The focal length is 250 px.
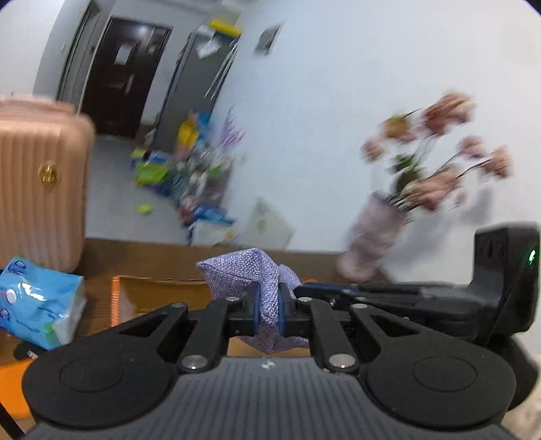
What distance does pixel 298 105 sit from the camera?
134.3 centimetres

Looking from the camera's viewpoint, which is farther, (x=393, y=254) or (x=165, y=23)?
(x=165, y=23)

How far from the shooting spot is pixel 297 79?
1.37 metres

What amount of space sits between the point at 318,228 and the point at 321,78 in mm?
814

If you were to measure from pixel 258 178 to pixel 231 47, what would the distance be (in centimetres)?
183.9

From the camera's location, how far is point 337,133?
3.586 feet

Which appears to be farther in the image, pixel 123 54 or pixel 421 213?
pixel 123 54

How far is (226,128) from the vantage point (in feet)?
7.14

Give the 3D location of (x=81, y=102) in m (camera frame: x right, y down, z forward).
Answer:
(-3.105, -2.026, 2.922)

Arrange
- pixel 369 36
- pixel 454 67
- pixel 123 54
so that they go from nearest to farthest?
pixel 454 67 < pixel 369 36 < pixel 123 54

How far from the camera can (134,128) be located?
3.65 metres

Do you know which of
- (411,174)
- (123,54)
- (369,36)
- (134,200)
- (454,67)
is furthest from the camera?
(123,54)

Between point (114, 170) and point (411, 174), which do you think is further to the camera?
point (114, 170)

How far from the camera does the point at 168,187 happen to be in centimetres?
241.3

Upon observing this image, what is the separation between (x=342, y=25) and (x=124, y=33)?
3.77 metres

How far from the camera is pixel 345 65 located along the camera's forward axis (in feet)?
3.43

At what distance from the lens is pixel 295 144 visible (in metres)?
1.34

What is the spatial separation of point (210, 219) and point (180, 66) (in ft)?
5.89

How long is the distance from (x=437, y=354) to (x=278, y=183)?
1416 millimetres

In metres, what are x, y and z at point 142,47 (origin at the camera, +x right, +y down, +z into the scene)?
(-2.087, -2.916, 2.967)

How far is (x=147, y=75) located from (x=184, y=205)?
2915 millimetres

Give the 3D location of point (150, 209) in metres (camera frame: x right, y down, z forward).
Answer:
(-1.052, -0.143, 2.057)

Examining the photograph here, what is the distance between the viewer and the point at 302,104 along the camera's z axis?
1315 millimetres
